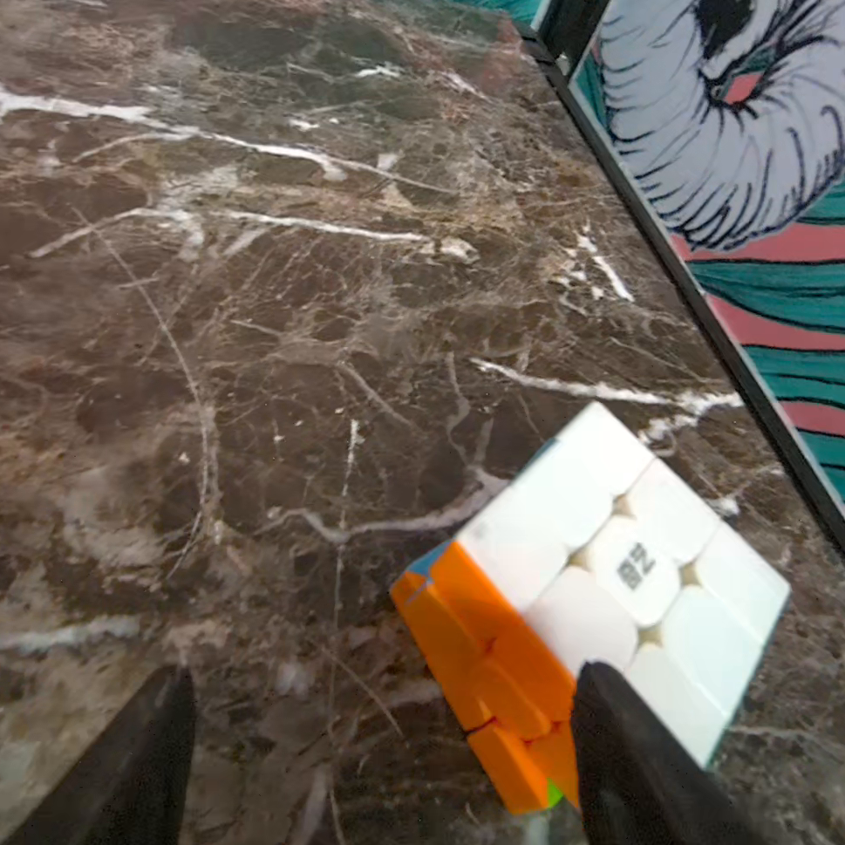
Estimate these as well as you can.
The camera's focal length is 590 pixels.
Would the puzzle cube remain out ahead of the end effector after it moves 40 millimeters forward?
A) Yes
B) No
B
Side offset from my fingertips to the puzzle cube?
A) 44 millimeters to the left
B) 44 millimeters to the right
B
